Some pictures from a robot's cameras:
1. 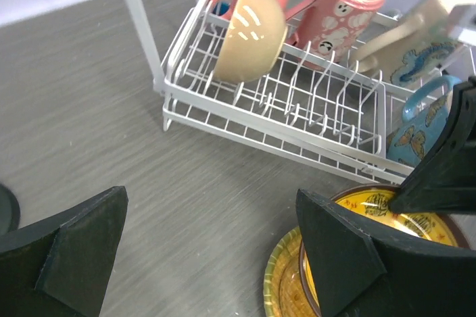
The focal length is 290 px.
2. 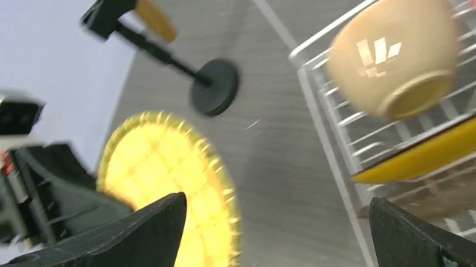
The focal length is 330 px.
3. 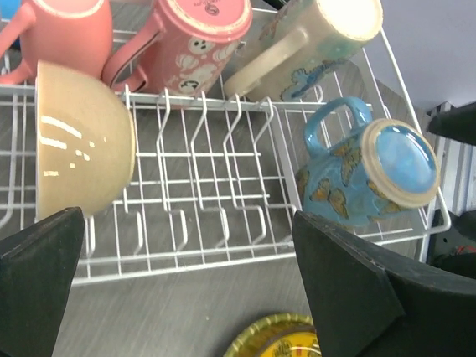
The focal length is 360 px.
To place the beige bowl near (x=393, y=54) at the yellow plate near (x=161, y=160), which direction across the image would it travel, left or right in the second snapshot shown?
left
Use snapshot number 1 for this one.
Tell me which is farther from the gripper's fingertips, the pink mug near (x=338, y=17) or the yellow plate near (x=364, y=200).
pink mug
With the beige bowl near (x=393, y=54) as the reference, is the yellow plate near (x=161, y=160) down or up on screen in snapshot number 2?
down
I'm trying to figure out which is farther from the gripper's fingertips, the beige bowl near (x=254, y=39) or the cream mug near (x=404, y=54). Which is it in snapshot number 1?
cream mug
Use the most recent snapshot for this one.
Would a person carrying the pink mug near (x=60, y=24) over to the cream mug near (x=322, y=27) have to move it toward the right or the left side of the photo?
right
